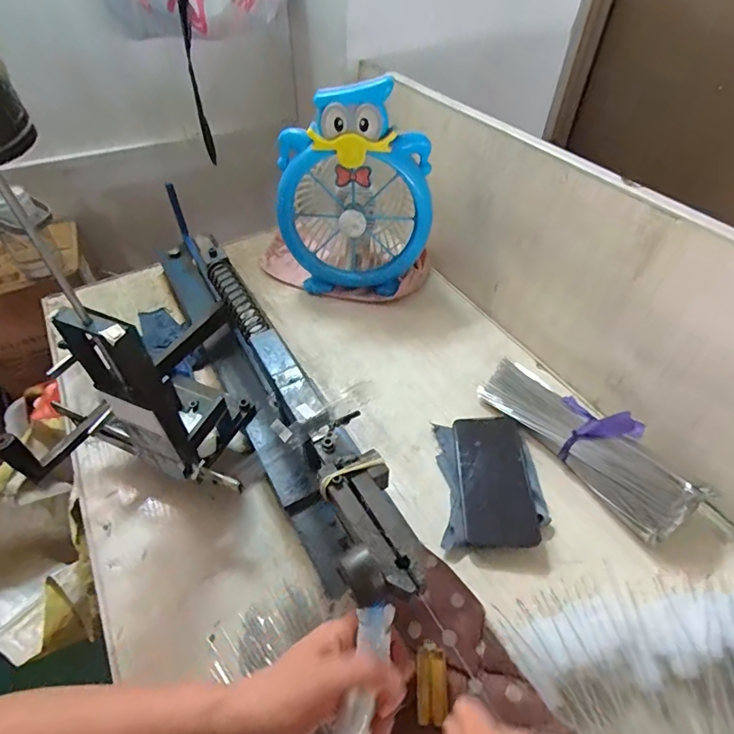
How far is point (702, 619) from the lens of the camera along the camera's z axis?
0.404 m

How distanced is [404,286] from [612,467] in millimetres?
414

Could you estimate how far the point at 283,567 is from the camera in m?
0.485

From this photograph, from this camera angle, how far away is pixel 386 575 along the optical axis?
325 mm

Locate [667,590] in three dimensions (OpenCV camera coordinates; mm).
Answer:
(283, 210, 439)

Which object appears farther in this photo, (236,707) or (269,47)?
(269,47)

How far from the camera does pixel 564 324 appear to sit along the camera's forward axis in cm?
63.1

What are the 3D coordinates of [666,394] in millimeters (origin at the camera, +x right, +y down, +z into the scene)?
(341, 31, 533)

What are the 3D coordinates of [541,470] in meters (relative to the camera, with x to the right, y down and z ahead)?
(0.211, 0.126, 0.566)

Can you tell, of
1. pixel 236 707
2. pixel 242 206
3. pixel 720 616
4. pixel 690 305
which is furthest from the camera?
pixel 242 206

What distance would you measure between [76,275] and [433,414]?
34.92 inches

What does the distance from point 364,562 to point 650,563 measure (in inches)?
13.25

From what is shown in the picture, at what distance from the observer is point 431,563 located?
404mm

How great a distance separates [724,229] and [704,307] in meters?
0.078

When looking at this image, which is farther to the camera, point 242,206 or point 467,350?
point 242,206

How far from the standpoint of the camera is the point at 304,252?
0.756 metres

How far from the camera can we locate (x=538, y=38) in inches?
36.38

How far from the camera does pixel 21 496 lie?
1.986ft

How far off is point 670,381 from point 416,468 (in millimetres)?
303

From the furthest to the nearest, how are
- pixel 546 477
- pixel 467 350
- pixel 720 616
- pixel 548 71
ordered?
pixel 548 71
pixel 467 350
pixel 546 477
pixel 720 616

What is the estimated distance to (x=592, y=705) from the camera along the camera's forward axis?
0.389 metres

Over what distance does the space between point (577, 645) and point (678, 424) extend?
0.909ft

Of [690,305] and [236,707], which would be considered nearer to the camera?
[236,707]
